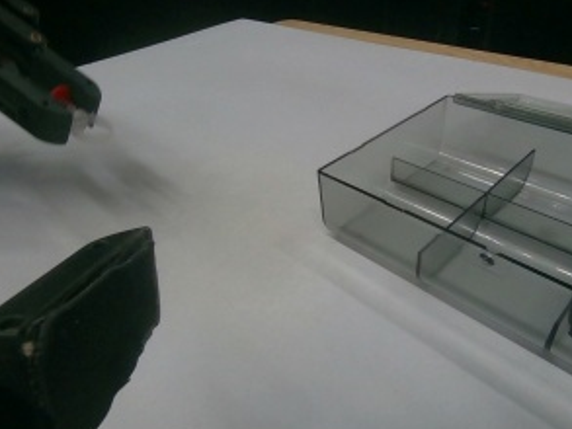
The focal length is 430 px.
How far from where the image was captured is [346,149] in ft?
1.04

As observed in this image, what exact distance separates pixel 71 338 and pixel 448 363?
148 millimetres

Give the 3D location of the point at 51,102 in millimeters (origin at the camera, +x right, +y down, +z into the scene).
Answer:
(-110, -53, 211)

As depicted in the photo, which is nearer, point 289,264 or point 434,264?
point 434,264

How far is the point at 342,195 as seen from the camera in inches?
8.02

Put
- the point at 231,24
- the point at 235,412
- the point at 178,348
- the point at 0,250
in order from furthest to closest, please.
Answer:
the point at 231,24
the point at 0,250
the point at 178,348
the point at 235,412

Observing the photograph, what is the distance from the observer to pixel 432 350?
0.566ft

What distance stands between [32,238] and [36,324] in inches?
9.67

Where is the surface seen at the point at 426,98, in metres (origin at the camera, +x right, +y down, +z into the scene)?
(0.127, -0.105, 0.374)

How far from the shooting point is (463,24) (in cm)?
141.2

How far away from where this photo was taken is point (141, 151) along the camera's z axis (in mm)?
349

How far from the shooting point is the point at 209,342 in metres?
0.19

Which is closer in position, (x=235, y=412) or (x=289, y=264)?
(x=235, y=412)

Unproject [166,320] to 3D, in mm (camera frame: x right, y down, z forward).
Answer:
(-55, 50, 204)

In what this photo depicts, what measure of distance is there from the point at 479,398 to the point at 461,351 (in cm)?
2.1

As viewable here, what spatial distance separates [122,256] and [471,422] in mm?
137

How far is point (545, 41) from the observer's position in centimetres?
130.5

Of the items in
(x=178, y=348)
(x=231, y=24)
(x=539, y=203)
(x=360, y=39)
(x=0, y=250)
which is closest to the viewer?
(x=178, y=348)

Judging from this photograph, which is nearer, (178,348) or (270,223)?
(178,348)

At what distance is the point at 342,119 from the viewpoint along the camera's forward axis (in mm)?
357

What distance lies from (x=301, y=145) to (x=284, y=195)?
6.8cm

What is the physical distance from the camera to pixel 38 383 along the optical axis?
0.187 ft
